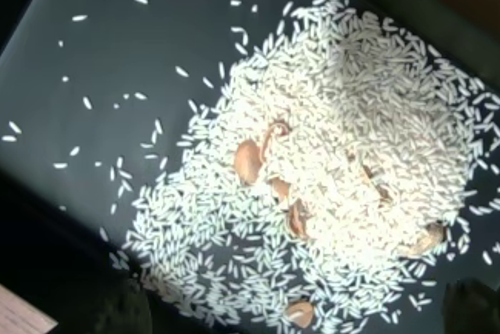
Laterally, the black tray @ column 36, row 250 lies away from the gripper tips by eleven centimetres left.
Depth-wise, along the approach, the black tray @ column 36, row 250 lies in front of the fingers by ten centimetres.
